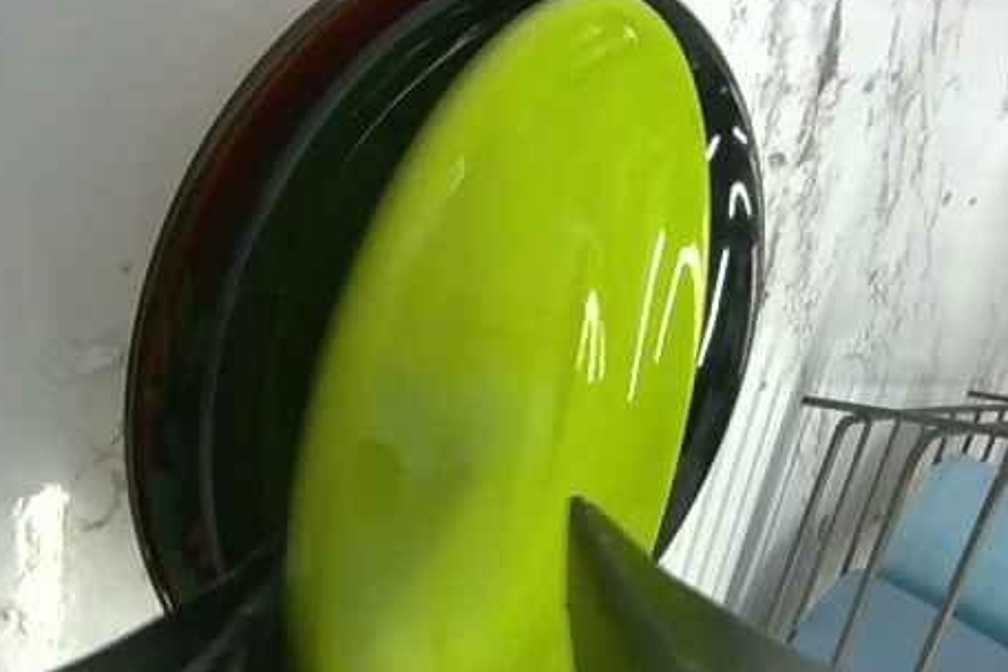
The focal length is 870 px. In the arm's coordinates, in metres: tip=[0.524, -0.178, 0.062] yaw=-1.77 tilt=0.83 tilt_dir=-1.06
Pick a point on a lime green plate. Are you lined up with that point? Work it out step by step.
Lime green plate: at (507, 370)
Where the gripper would land, going straight down: (449, 520)
Error right in the picture ≈ 0.000 m
Error up in the picture ≈ 0.031 m
Picture right, in the arm's axes = (cos(yaw), sin(yaw)) = (cos(-1.77), sin(-1.77)) = (-0.198, -0.980)
Picture up, in the arm's axes = (-sin(yaw), cos(yaw)) = (0.980, -0.198)
Move = error right · picture right + error up · picture up = 0.000 · (-0.198, -0.980) + 0.031 · (0.980, -0.198) = (0.030, -0.006) m
New position = tip + move = (0.524, -0.178) + (0.030, -0.006) = (0.554, -0.184) m
Distance to move = √(0.030² + (-0.006)²) = 0.031 m
Lined up (within 0.02 m)? 0.031 ≥ 0.02, so no
